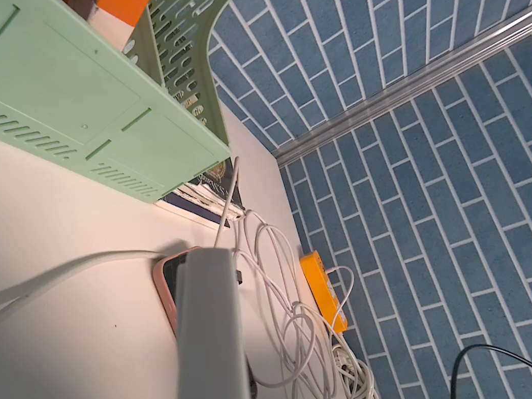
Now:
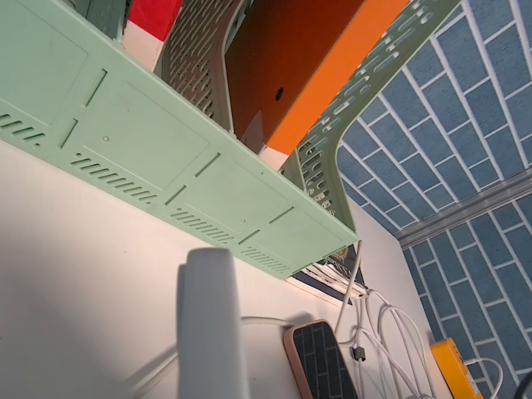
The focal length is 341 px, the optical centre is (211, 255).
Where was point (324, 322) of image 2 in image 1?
[200, 249]
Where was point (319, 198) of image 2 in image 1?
[190, 103]
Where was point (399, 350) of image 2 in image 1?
[273, 268]
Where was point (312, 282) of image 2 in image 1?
[186, 206]
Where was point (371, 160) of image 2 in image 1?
[251, 68]
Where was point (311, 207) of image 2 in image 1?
[172, 109]
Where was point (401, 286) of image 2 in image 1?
[276, 205]
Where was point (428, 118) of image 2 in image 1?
[305, 22]
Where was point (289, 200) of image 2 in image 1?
[143, 98]
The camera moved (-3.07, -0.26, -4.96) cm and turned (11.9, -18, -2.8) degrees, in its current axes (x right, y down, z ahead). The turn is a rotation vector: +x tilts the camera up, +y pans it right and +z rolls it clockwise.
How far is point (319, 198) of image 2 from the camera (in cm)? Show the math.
Same point in image 1: (190, 103)
Lens distortion: small, but non-square pixels can throw off triangulation
Estimated depth ≈ 34.3 cm
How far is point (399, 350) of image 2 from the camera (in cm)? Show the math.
Same point in image 1: (273, 268)
Lens distortion: small, but non-square pixels can throw off triangulation
Estimated depth ≈ 50.1 cm
